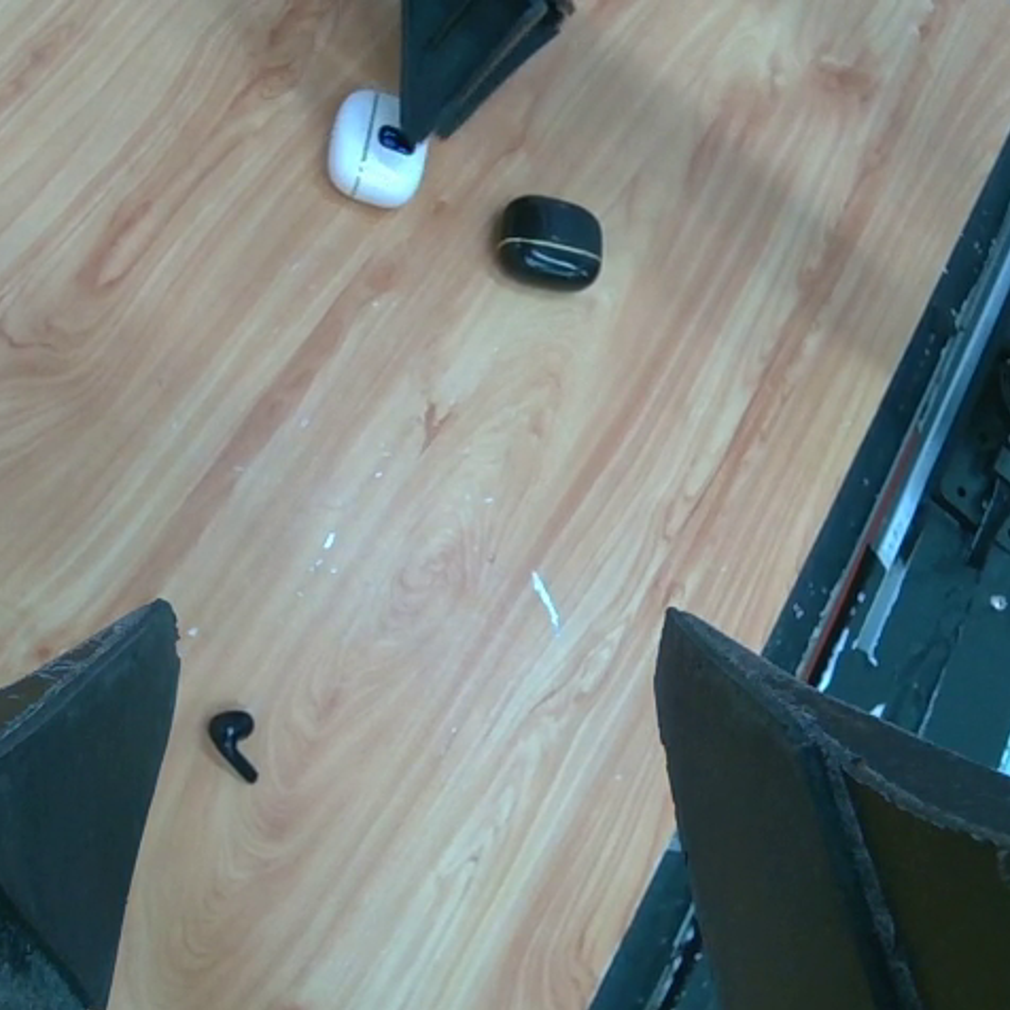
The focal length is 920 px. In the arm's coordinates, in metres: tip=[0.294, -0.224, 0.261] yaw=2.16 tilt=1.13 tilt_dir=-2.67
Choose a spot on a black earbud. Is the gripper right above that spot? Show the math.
Black earbud: at (230, 726)
Going straight down, the gripper lands at: (260, 688)
Offset right in the picture ≈ -0.013 m
Offset up in the picture ≈ -0.016 m
Picture right, in the arm's axes = (cos(yaw), sin(yaw)) = (cos(2.16), sin(2.16)) = (-0.556, 0.831)
Picture up, in the arm's axes = (-sin(yaw), cos(yaw)) = (-0.831, -0.556)
Move = offset right × picture right + offset up × picture up = -0.013 × (-0.556, 0.831) + (-0.016) × (-0.831, -0.556) = (0.021, -0.002) m
New position = tip + move = (0.294, -0.224) + (0.021, -0.002) = (0.315, -0.226) m
Distance to move = √(0.021² + (-0.002)²) = 0.021 m
Lined up (within 0.02 m)? 0.021 ≥ 0.02, so no
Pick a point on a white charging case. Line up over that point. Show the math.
White charging case: at (372, 160)
Going straight down, the gripper lands at: (260, 688)
Offset right in the picture ≈ 0.035 m
Offset up in the picture ≈ 0.239 m
Picture right, in the arm's axes = (cos(yaw), sin(yaw)) = (cos(2.16), sin(2.16)) = (-0.556, 0.831)
Picture up, in the arm's axes = (-sin(yaw), cos(yaw)) = (-0.831, -0.556)
Move = offset right × picture right + offset up × picture up = 0.035 × (-0.556, 0.831) + 0.239 × (-0.831, -0.556) = (-0.218, -0.104) m
New position = tip + move = (0.294, -0.224) + (-0.218, -0.104) = (0.076, -0.328) m
Distance to move = √((-0.218)² + (-0.104)²) = 0.242 m
Lined up to begin with (within 0.02 m)? 0.242 ≥ 0.02, so no
